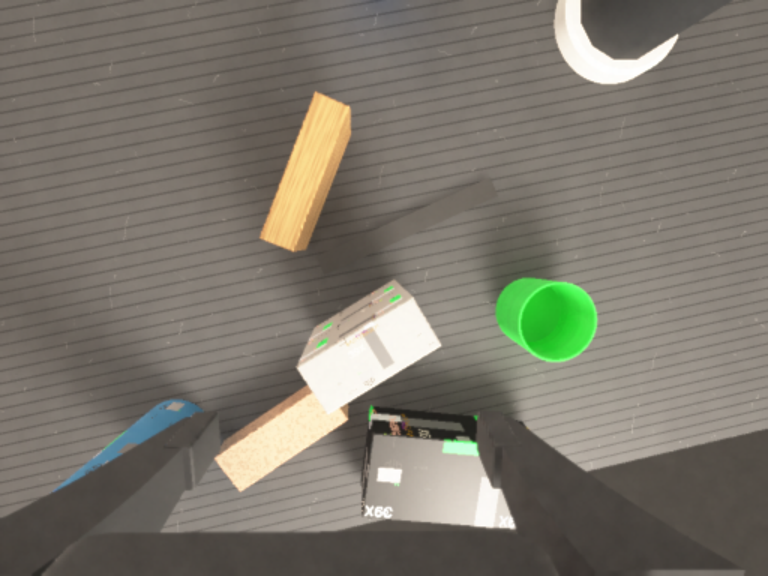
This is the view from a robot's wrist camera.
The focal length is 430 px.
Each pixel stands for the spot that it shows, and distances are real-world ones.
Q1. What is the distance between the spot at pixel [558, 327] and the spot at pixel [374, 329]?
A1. 18.3 cm.

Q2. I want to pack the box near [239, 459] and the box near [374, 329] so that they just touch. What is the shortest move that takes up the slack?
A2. 1.3 cm.

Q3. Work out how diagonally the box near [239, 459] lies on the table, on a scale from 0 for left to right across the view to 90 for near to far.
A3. 34°.

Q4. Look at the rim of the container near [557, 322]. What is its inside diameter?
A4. 5.4 cm.

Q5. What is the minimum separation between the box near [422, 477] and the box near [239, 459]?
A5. 1.8 cm.

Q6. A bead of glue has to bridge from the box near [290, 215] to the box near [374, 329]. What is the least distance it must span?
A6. 5.6 cm.

